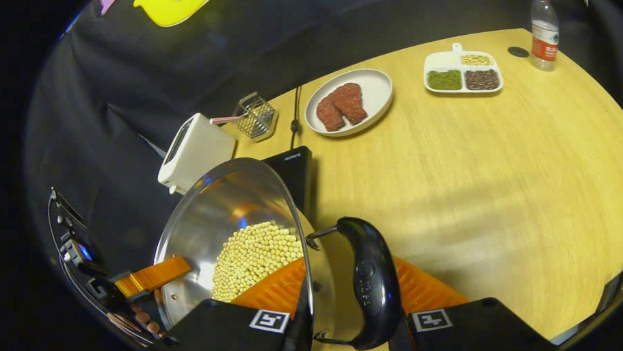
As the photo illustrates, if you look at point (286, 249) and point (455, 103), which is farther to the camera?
point (455, 103)

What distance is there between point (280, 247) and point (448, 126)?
1.054 ft

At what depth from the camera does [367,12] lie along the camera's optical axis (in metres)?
0.400

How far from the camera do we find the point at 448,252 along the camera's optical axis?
0.708 ft

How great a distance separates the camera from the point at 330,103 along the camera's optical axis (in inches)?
18.30

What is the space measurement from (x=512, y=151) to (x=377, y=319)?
31.4 centimetres

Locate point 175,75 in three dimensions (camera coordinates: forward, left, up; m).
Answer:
(0.576, 0.492, 0.370)

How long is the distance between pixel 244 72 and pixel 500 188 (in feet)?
2.332

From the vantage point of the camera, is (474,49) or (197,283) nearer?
(197,283)

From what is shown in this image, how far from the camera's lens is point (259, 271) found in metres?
0.202

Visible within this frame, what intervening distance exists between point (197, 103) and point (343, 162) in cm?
63.2

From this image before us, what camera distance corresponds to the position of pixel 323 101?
1.589ft

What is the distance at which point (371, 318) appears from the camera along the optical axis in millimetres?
72

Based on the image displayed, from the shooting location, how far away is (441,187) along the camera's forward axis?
10.38 inches

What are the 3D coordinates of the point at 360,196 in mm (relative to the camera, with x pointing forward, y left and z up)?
(337, -75, -37)

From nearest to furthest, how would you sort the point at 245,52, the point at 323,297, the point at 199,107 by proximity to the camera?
the point at 323,297
the point at 245,52
the point at 199,107

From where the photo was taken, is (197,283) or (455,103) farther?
(455,103)

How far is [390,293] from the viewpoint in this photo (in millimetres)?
76

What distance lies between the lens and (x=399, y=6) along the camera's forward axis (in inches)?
14.31

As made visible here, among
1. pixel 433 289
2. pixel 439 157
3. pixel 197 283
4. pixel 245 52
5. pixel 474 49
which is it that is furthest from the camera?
pixel 245 52

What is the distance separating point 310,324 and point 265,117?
0.563 meters

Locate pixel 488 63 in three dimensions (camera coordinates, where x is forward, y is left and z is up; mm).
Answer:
(286, -358, 268)

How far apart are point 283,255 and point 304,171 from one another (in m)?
0.185
